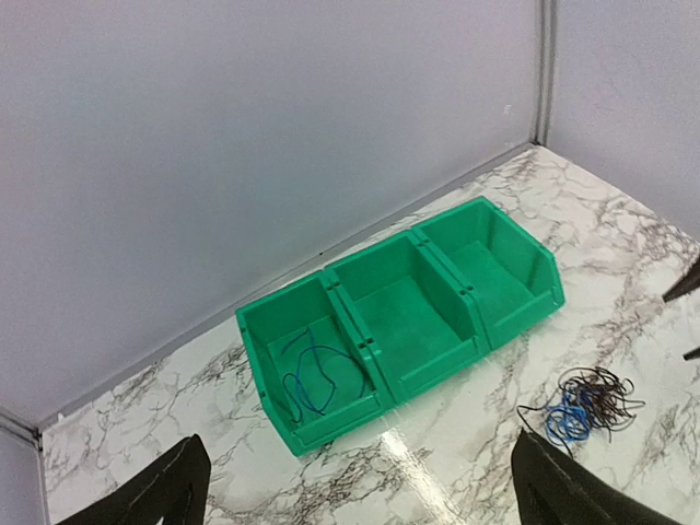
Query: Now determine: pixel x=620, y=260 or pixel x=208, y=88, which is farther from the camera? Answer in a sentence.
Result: I think pixel x=620, y=260.
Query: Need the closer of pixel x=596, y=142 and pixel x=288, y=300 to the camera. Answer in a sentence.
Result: Pixel x=288, y=300 is nearer.
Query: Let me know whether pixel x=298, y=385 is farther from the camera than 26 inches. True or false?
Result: false
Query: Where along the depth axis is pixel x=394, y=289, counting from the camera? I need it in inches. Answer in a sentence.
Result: It's 19.8 inches away.
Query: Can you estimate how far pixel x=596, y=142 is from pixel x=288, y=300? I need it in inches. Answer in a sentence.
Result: I get 25.7 inches.
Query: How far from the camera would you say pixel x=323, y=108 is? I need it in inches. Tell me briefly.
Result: 17.7 inches from the camera.
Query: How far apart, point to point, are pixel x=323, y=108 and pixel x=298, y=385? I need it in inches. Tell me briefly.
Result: 13.9 inches
